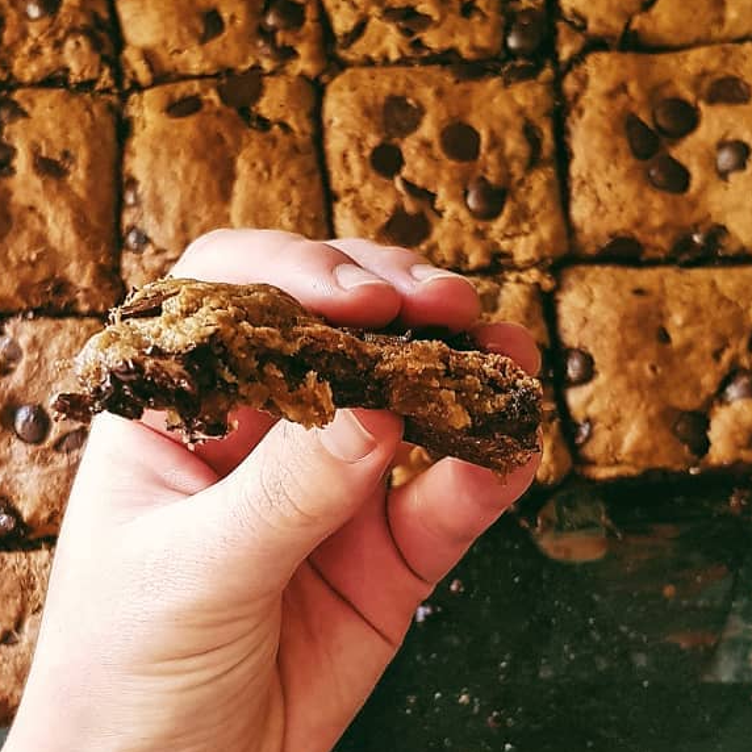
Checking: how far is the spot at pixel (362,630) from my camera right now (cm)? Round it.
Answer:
44cm.
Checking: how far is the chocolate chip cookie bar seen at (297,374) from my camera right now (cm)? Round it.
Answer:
34cm.
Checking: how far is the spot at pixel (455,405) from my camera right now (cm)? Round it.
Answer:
36cm.
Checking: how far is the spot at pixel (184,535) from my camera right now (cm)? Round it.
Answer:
38cm.
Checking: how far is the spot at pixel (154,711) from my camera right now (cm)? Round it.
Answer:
39cm.
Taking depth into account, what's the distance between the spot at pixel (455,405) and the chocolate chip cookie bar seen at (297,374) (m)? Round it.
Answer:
Somewhere around 0.04m.
